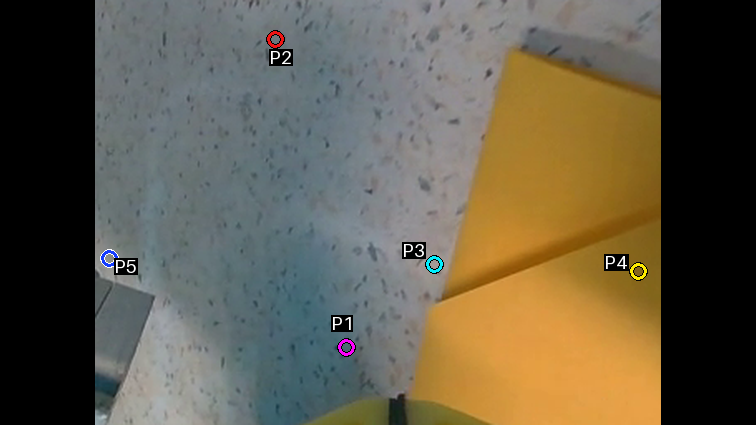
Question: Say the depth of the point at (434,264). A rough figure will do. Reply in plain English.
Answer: The point at (434,264) is at a depth of 6 inches.

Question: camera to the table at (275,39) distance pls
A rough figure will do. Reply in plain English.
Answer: The range from the camera to the table at (275,39) is 8 inches.

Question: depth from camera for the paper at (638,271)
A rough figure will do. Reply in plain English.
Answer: The camera sees the paper at (638,271) at a depth of 5 inches.

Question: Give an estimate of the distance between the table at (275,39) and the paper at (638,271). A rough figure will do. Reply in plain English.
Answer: Taking depth into account, the table at (275,39) and the paper at (638,271) are 5 inches apart.

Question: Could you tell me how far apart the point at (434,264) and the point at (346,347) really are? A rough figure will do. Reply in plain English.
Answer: A string stretched from the point at (434,264) to the point at (346,347) would measure 2 inches.

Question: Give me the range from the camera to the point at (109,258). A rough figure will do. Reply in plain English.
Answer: From the viewpoint of this photo, the point at (109,258) is 12 inches away.

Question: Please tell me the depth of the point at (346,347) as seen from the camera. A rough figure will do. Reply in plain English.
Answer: Looking through the camera, the point at (346,347) is about 7 inches away.

